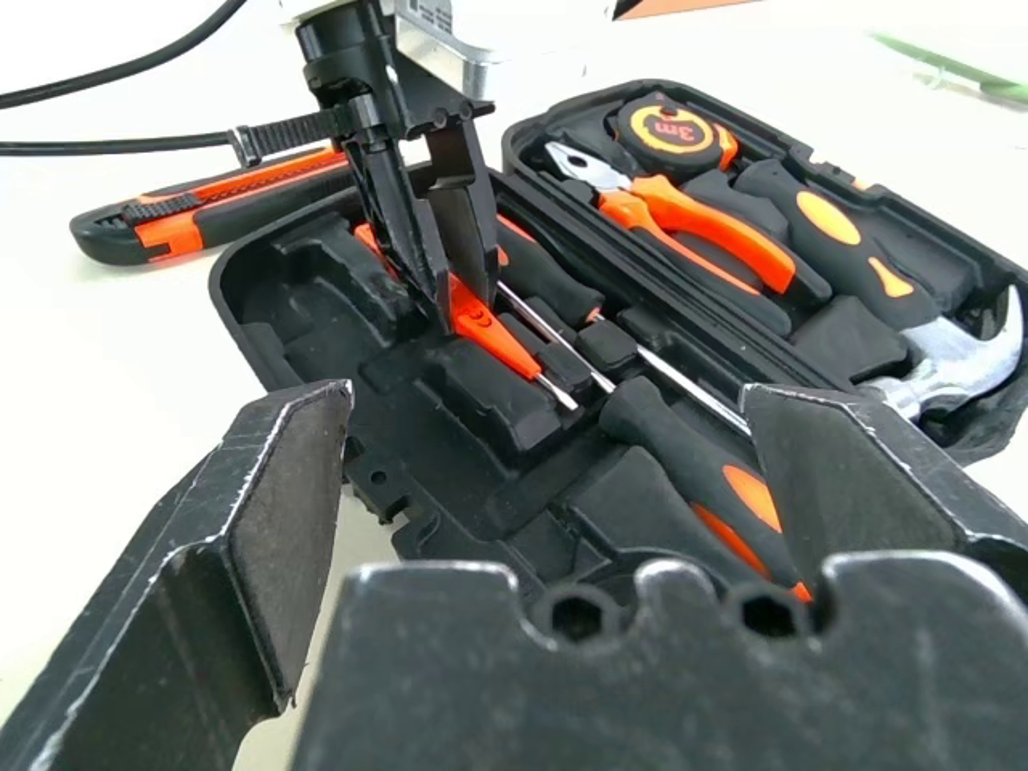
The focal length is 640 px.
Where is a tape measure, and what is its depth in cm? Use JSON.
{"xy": [669, 129], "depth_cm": 33.1}
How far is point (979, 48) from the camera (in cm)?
43.2
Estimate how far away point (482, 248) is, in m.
0.235
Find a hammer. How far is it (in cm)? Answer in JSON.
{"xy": [946, 362], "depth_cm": 24.6}
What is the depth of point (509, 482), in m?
0.213
